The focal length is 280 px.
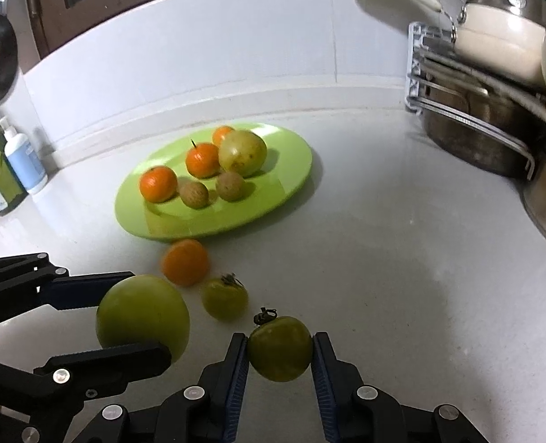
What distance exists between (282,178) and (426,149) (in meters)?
0.211

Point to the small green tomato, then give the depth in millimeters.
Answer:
[280, 355], 100 millimeters

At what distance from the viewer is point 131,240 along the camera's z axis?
249mm

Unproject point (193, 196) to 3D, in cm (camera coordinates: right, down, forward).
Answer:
(-7.2, -2.4, 24.8)

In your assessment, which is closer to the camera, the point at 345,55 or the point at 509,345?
the point at 509,345

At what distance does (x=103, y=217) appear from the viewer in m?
0.291

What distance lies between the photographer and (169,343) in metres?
0.107

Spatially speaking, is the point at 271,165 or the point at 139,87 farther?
the point at 139,87

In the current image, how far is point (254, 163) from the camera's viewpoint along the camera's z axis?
27.0cm

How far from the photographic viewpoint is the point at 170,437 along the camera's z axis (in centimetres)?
5.0

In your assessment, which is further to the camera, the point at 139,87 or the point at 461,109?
the point at 139,87

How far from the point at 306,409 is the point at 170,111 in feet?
1.556

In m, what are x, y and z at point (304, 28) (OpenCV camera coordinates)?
(0.045, -0.312, 0.361)

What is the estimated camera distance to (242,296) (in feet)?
0.545

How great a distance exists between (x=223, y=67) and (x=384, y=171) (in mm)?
308

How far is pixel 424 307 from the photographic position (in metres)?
0.162

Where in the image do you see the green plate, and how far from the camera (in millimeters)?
[276,199], 231 millimeters

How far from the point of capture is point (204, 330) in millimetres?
169

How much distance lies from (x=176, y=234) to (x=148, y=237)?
0.027 metres
